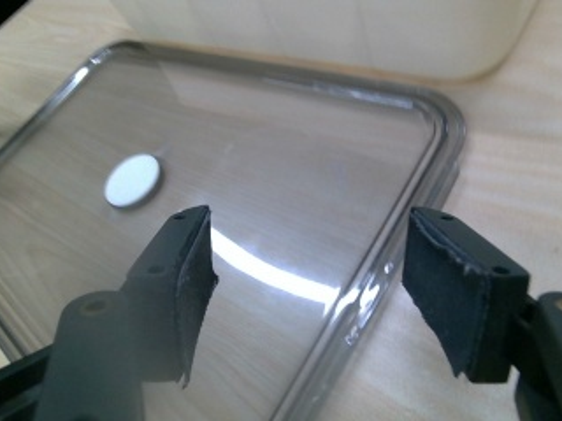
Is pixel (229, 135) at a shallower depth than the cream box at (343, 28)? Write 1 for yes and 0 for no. 0
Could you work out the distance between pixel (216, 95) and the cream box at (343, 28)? 93 millimeters
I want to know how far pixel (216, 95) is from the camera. 241 millimeters
